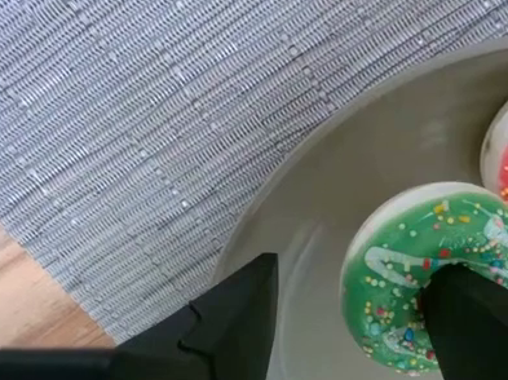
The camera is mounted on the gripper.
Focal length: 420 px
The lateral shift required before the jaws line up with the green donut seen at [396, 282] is 0.9 cm right.
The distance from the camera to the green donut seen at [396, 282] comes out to 10.0 cm.
